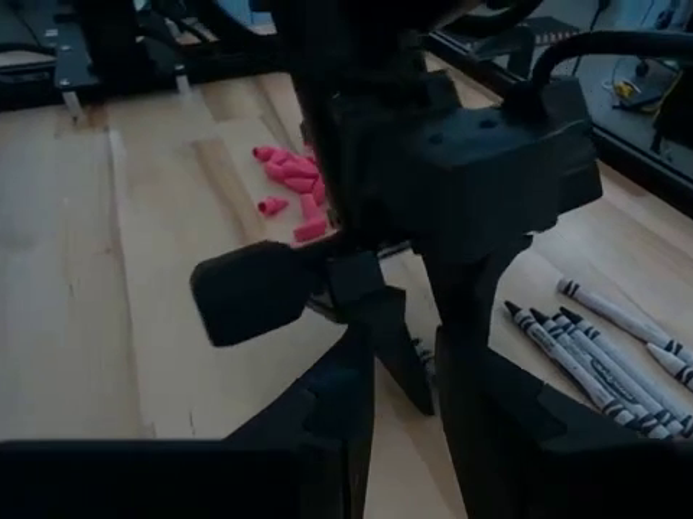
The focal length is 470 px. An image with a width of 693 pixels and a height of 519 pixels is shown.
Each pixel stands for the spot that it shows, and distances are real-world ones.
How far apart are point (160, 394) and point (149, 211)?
160 mm

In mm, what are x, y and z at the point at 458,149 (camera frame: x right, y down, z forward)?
(33, -33, 138)

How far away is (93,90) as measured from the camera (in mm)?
474

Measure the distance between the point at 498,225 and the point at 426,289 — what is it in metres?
0.149

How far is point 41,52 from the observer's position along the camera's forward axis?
557 millimetres

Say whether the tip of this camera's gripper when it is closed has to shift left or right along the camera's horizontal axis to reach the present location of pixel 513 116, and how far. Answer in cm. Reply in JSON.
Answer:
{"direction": "right", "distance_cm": 3.9}

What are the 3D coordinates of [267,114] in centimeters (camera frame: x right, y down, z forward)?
(-7.6, -14.1, 46.4)

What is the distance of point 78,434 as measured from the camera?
0.715ft

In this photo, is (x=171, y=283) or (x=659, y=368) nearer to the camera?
(x=659, y=368)

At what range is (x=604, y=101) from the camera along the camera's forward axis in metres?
2.364

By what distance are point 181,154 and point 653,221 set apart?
0.376 meters

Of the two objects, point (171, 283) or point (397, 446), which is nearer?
point (397, 446)

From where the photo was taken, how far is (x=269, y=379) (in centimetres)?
23.9

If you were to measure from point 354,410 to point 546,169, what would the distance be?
0.336 feet

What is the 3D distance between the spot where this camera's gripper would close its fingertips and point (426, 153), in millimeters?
63

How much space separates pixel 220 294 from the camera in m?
0.160

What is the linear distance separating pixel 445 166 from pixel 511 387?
77 mm

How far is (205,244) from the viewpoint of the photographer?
31.7 centimetres

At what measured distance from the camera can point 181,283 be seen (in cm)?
29.1

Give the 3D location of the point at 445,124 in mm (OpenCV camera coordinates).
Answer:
(33, -45, 155)

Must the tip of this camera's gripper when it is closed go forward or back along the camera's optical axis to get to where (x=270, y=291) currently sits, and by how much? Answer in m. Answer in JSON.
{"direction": "forward", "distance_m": 0.056}

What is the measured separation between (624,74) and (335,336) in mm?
3040

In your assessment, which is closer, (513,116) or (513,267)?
(513,116)

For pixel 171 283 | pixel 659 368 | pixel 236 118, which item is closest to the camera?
pixel 659 368

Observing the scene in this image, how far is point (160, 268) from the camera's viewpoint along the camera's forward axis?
30.1 cm

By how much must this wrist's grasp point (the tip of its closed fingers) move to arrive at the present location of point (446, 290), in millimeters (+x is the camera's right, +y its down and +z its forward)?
(34, -4, 118)

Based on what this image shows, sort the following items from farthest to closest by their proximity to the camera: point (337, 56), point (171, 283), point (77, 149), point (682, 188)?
point (77, 149), point (682, 188), point (171, 283), point (337, 56)
